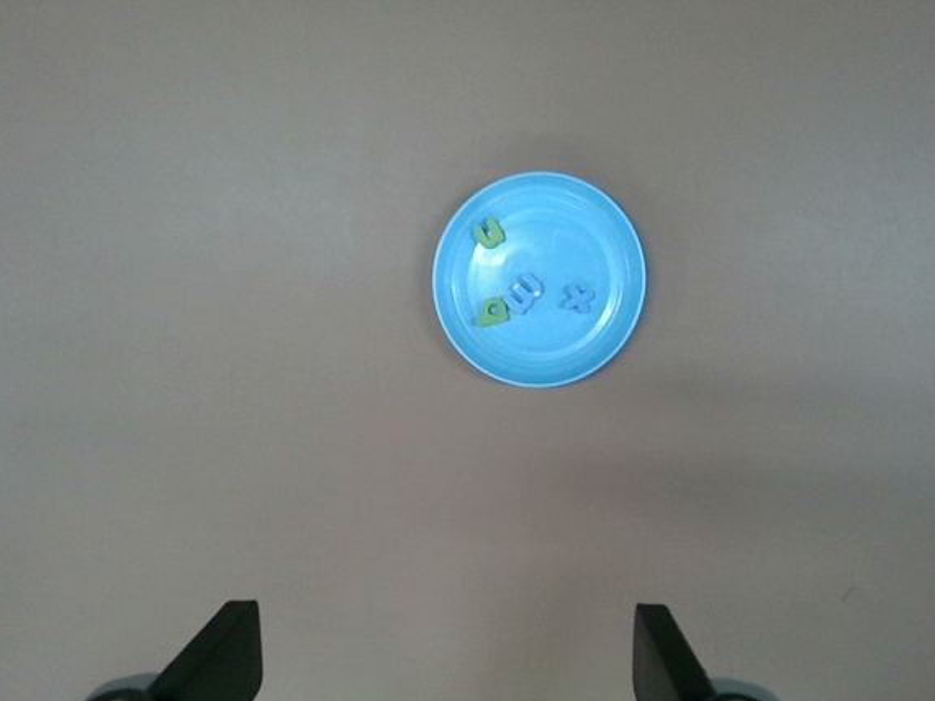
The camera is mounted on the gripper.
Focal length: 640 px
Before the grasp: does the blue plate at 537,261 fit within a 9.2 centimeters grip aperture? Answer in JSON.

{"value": false}

